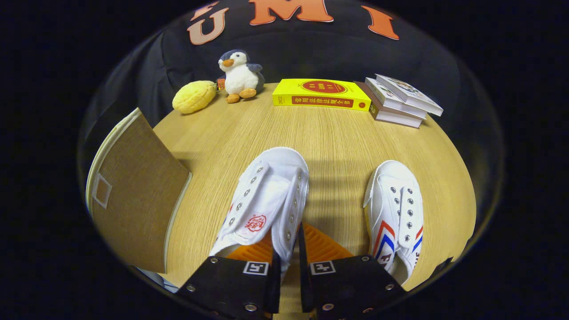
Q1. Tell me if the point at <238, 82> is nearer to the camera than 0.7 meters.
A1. Yes.

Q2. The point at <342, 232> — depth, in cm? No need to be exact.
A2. It's 16 centimeters away.

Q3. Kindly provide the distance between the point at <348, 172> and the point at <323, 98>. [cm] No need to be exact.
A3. About 24 centimeters apart.

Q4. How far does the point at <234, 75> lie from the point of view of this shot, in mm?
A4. Roughly 349 millimeters.

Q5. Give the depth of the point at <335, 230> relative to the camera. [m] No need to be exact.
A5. Maybe 0.16 meters.

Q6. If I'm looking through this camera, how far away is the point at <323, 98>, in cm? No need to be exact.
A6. 33 centimeters or so.

